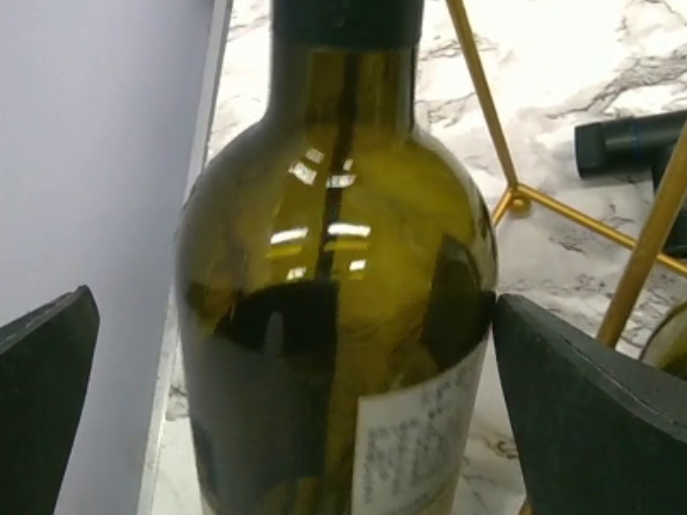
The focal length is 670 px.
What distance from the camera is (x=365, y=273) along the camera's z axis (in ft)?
0.38

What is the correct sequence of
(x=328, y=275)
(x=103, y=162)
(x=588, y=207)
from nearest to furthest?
(x=328, y=275) → (x=588, y=207) → (x=103, y=162)

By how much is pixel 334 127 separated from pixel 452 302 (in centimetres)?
3.9

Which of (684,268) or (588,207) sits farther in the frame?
(588,207)

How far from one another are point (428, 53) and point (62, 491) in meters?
0.30

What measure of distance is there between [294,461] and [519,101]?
25.9 centimetres

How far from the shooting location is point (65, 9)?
14.07 inches

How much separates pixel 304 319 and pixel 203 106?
35.8 centimetres

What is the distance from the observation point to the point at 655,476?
0.08 metres

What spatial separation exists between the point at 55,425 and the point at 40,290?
0.22 metres

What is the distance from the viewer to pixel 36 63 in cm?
33.5

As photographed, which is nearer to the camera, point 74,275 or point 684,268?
point 684,268

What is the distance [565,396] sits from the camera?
0.11 m

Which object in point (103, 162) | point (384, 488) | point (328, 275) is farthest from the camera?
point (103, 162)

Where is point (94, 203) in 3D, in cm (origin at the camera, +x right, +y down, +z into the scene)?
(-13.8, -3.0, 36.6)

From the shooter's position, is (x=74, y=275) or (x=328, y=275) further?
(x=74, y=275)

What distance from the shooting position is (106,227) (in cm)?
37.3

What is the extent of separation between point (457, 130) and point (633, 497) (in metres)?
0.28

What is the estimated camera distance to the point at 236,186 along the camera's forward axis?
0.397 ft

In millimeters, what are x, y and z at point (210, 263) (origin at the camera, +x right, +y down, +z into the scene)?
(-24, 1, 121)

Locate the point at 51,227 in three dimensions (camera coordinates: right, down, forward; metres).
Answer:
(-0.149, -0.015, 0.336)

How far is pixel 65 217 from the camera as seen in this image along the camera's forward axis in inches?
13.59

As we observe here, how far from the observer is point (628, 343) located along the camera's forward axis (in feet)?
0.93
